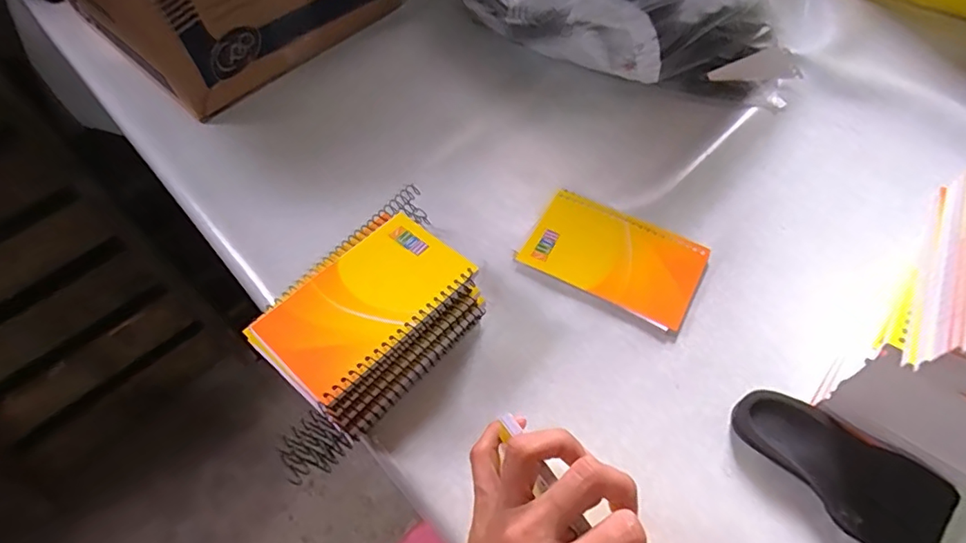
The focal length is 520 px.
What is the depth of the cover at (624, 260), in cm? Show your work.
Opposite edges: (538, 220), (695, 293)
Actual span: about 13.8 cm
Span in the image = sqrt((695 - 538)^2 + (293 - 220)^2) = 173 px
Distance from the camera = focal length * actual span / span in the image = 520 * 13.8 / 173 = 41.5 cm
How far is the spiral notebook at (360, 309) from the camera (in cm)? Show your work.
Opposite edges: (282, 371), (434, 236)
Actual span: about 13.6 cm
Span in the image = sqrt((434 - 282)^2 + (371 - 236)^2) = 203 px
Distance from the camera = focal length * actual span / span in the image = 520 * 13.6 / 203 = 34.8 cm
